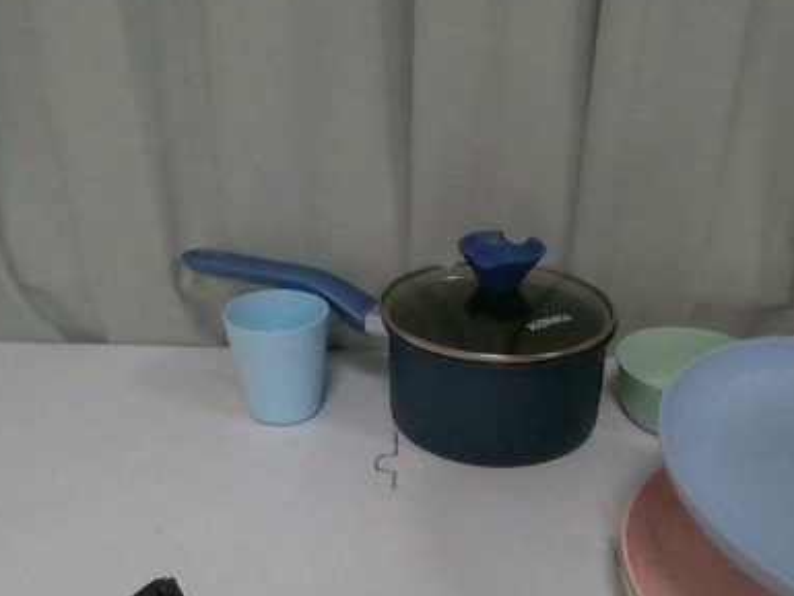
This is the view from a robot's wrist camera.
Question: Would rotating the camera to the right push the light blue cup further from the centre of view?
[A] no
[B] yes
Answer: [B] yes

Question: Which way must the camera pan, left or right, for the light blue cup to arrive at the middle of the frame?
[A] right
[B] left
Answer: [B] left

